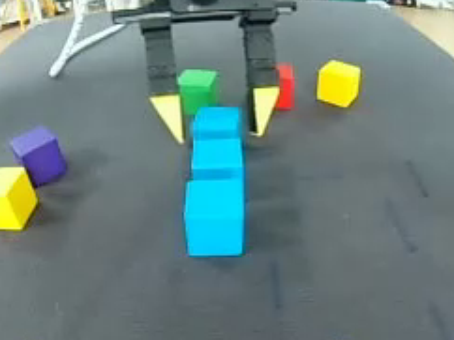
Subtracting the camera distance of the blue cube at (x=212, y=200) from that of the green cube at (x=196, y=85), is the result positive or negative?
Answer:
positive
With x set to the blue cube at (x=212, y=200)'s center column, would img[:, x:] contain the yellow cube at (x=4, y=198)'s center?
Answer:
no
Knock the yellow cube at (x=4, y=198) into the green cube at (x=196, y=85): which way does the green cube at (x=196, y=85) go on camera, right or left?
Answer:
right
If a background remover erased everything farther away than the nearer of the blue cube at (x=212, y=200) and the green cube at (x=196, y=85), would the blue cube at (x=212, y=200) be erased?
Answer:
no
